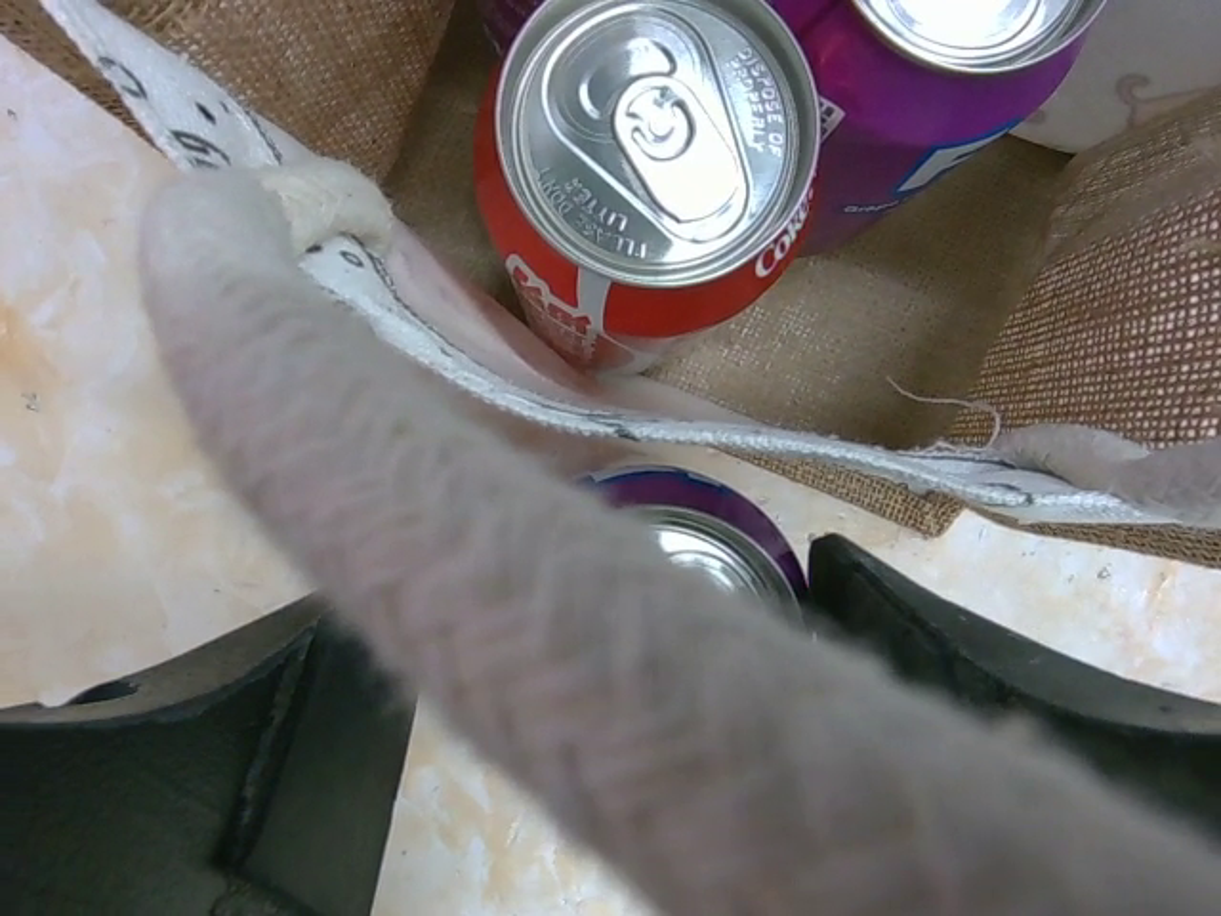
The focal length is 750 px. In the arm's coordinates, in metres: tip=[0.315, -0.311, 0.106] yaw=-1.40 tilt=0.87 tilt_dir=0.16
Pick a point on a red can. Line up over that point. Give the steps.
Red can: pixel (645, 134)
Spot straight below the gripper: (625, 555)
Offset right in the picture ≈ 0.004 m
Offset up in the picture ≈ 0.072 m
Picture right, in the arm's axes = (cos(yaw), sin(yaw)) = (cos(-1.40), sin(-1.40)) = (0.170, -0.985)
Picture up, in the arm's axes = (-sin(yaw), cos(yaw)) = (0.985, 0.170)
Move = offset right × picture right + offset up × picture up = 0.004 × (0.170, -0.985) + 0.072 × (0.985, 0.170) = (0.072, 0.008) m
Goal = tip + move = (0.315, -0.311) + (0.072, 0.008) = (0.387, -0.303) m
Length of the move = √(0.072² + 0.008²) = 0.072 m
Lined up before the move (within 0.02 m)? 0.072 ≥ 0.02, so no
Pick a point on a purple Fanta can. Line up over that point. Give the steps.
Purple Fanta can: pixel (922, 81)
Spot straight below the gripper: (625, 555)
Offset right in the picture ≈ 0.053 m
Offset up in the picture ≈ 0.085 m
Picture right, in the arm's axes = (cos(yaw), sin(yaw)) = (cos(-1.40), sin(-1.40)) = (0.170, -0.985)
Picture up, in the arm's axes = (-sin(yaw), cos(yaw)) = (0.985, 0.170)
Move = offset right × picture right + offset up × picture up = 0.053 × (0.170, -0.985) + 0.085 × (0.985, 0.170) = (0.093, -0.038) m
Goal = tip + move = (0.315, -0.311) + (0.093, -0.038) = (0.408, -0.349) m
Length of the move = √(0.093² + (-0.038)²) = 0.100 m
Lined up before the move (within 0.02 m)? 0.100 ≥ 0.02, so no
